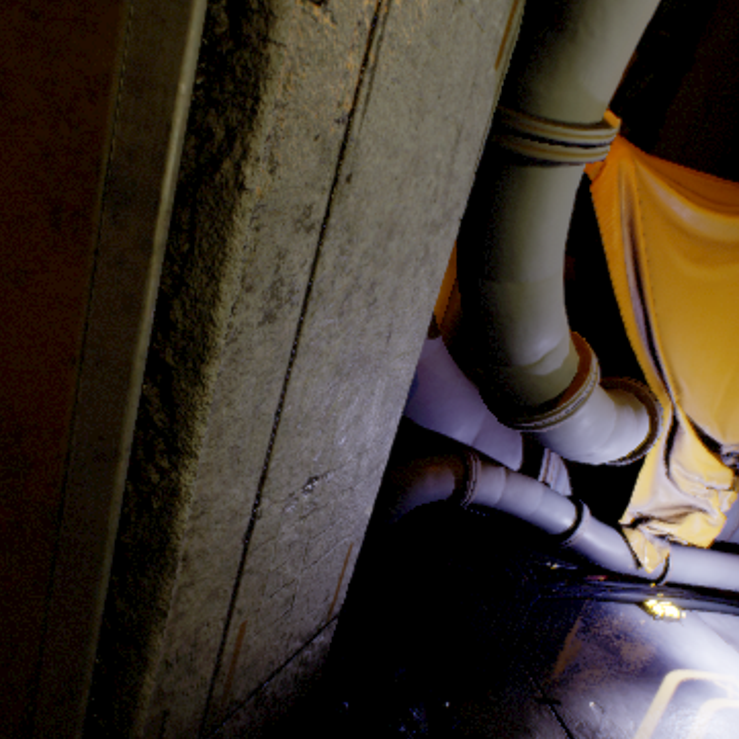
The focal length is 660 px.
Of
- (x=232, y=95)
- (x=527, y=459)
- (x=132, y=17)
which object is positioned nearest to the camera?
(x=132, y=17)

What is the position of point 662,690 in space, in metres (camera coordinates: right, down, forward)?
(1.38, 1.54, 3.12)

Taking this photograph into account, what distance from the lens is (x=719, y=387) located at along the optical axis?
421 centimetres

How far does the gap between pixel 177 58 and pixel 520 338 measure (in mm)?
1804

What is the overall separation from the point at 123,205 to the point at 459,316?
4132 millimetres

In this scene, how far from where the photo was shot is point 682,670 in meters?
3.36

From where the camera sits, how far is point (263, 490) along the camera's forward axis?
1425mm

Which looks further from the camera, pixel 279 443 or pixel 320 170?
pixel 279 443

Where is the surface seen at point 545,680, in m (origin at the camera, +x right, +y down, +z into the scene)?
(0.79, 1.42, 2.93)

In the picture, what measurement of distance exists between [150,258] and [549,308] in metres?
1.77

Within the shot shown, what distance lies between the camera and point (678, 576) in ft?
13.5

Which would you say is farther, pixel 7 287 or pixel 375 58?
pixel 375 58

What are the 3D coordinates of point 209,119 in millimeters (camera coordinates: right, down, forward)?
(-227, -343, 934)

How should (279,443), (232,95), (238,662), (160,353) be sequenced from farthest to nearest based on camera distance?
(238,662) → (279,443) → (160,353) → (232,95)

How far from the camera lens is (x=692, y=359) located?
4.09 m

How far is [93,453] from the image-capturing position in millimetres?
965

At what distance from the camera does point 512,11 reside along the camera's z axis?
1.84 metres

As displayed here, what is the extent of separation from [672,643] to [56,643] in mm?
3520

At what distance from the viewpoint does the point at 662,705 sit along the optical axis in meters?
3.01

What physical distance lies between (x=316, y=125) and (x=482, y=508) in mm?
3499

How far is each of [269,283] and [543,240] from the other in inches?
51.4

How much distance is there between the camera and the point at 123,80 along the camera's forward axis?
85 cm

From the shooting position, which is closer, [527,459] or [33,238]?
[33,238]
